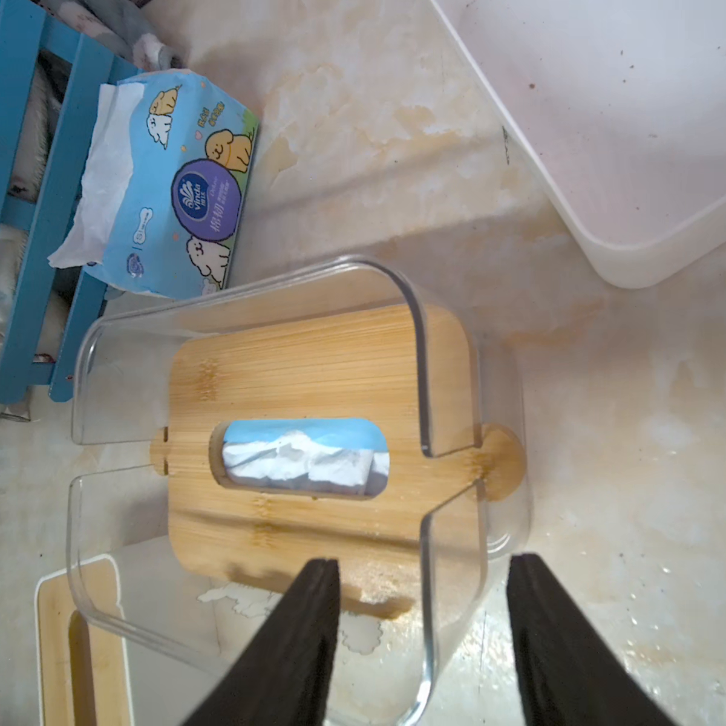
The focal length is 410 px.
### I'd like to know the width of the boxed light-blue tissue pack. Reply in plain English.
11.7cm wide.

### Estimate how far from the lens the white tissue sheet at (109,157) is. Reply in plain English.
28.9cm.

